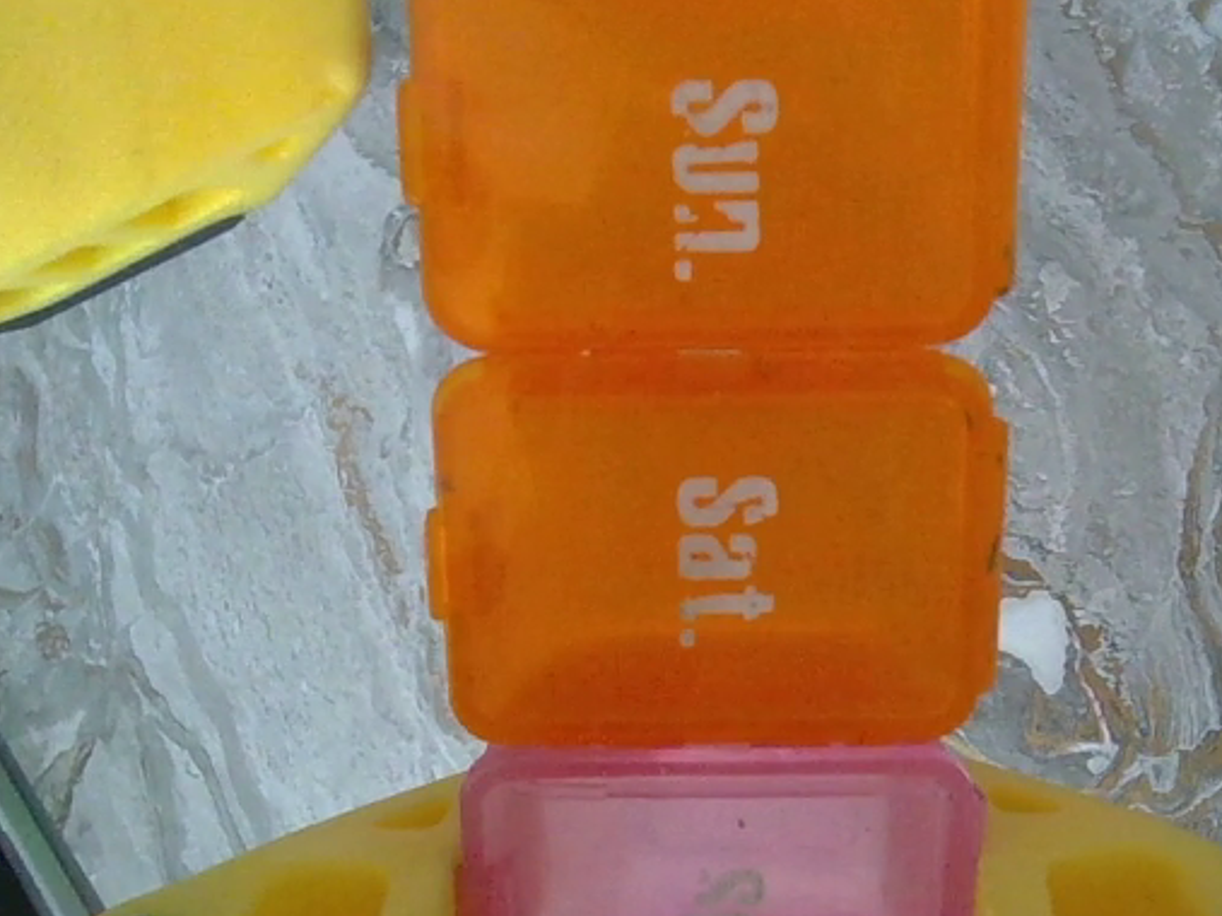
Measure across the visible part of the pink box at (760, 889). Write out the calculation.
True span ~ 3.8 cm
Edge pixels: (459, 889), (974, 889)
Span in the image = 974 - 459 = 515 px
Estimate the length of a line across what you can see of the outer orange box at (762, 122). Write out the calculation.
True span ~ 4.1 cm
Edge pixels: (401, 122), (1018, 122)
Span in the image = 1018 - 401 = 617 px
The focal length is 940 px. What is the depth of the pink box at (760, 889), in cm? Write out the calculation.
Depth = focal length * true span / span in the image = 940 * 3.8 / 515 = 6.9 cm
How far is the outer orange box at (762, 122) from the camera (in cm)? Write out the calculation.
Depth = focal length * true span / span in the image = 940 * 4.1 / 617 = 6.2 cm
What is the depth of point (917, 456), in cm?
6.4
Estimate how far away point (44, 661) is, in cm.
37.4
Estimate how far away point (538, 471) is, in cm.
6.6
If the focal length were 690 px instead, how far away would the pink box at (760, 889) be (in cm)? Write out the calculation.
Depth = focal length * true span / span in the image = 690 * 3.8 / 515 = 5.1 cm
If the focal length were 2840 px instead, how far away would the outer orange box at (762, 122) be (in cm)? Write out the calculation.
Depth = focal length * true span / span in the image = 2840 * 4.1 / 617 = 18.9 cm
